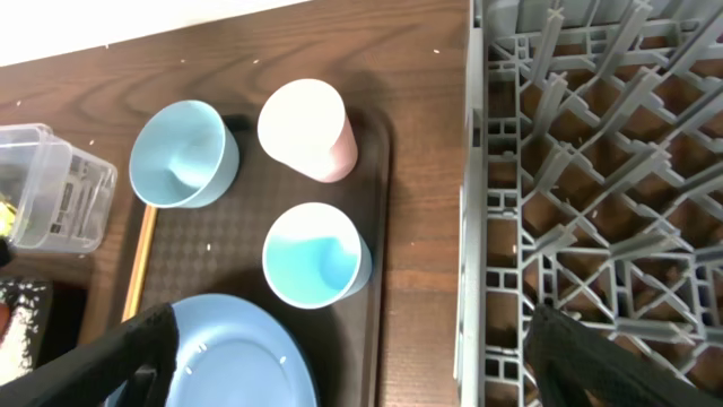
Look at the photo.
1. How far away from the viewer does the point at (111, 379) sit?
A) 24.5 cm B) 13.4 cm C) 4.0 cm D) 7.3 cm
D
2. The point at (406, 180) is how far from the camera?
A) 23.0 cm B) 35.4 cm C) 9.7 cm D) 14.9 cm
B
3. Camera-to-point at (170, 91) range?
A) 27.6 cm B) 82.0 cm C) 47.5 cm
C
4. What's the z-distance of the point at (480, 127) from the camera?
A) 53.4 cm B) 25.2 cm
B
